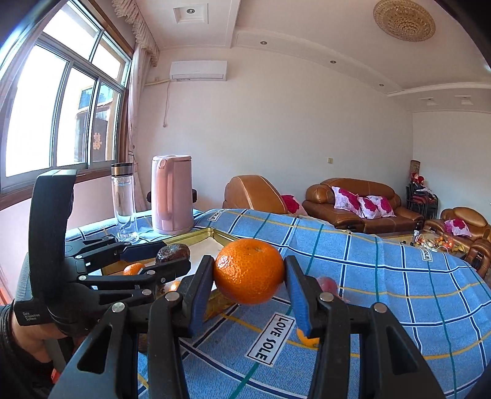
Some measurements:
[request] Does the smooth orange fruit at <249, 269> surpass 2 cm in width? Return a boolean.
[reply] true
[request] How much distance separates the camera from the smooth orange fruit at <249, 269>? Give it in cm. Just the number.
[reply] 10.0
